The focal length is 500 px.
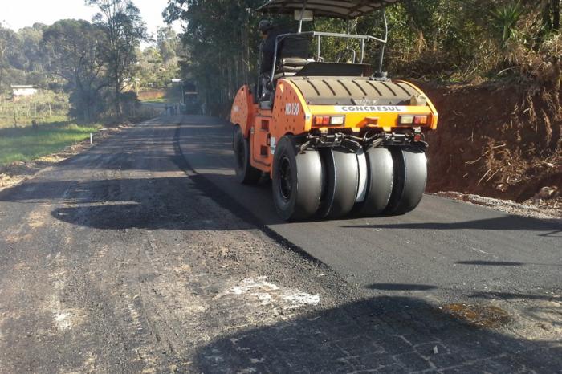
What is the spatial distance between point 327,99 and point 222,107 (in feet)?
148

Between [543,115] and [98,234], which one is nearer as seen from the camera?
[98,234]

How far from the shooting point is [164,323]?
3836 millimetres

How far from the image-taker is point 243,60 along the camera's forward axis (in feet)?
94.9

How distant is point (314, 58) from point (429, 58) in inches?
267

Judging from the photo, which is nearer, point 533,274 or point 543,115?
point 533,274

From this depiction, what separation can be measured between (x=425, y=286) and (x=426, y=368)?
1.38 meters

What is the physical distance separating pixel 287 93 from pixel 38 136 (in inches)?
1300

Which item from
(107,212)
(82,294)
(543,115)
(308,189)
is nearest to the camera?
(82,294)

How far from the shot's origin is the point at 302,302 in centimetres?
414

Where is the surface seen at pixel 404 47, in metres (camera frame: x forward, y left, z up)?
(15.02, -3.71, 4.19)

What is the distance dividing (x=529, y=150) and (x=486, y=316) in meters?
7.20

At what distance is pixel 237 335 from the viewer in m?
3.60

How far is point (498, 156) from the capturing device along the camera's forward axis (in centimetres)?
1023

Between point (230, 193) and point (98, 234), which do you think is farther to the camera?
point (230, 193)

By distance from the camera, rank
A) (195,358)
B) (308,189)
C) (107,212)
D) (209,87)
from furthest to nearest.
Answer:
(209,87) → (107,212) → (308,189) → (195,358)

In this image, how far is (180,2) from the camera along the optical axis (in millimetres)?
31344

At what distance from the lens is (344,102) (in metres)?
6.59

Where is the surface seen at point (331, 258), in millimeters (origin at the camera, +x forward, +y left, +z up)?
(5180, -521, -746)

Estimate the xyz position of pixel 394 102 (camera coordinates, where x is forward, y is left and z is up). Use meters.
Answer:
(6.76, -1.54, 1.15)

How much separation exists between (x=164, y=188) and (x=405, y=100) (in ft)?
16.8

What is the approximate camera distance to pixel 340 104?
6547 millimetres

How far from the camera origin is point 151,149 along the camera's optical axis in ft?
59.9
